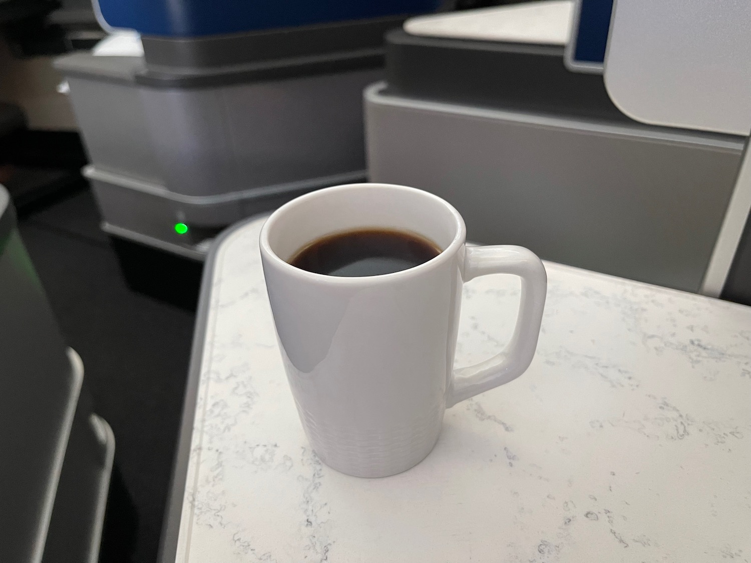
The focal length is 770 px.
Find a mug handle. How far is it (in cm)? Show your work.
Location: (524, 319)
Edge pixels: (486, 390), (521, 247)
Apparent size = sqrt((521 - 486)**2 + (390 - 247)**2) = 147 px
Real size ~ 6.0 cm
Depth = focal length * real size / apparent size = 770 * 6.0 / 147 = 31.4 cm
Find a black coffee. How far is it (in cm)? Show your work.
Location: (364, 253)
Edge pixels: (289, 260), (438, 248)
Apparent size = sqrt((438 - 289)**2 + (260 - 248)**2) = 149 px
Real size ~ 6.5 cm
Depth = focal length * real size / apparent size = 770 * 6.5 / 149 = 33.6 cm
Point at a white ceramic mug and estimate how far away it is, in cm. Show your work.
Location: (384, 326)
Edge pixels: (384, 184), (384, 474)
Apparent size = 474 - 184 = 290 px
Real size ~ 11.5 cm
Depth = focal length * real size / apparent size = 770 * 11.5 / 290 = 30.5 cm
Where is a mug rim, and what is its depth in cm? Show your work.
Location: (362, 279)
Edge pixels: (260, 238), (465, 237)
Apparent size = sqrt((465 - 260)**2 + (238 - 237)**2) = 205 px
Real size ~ 7.6 cm
Depth = focal length * real size / apparent size = 770 * 7.6 / 205 = 28.5 cm
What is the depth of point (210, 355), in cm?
40.1
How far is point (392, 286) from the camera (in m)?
0.274
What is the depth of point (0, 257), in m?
0.435
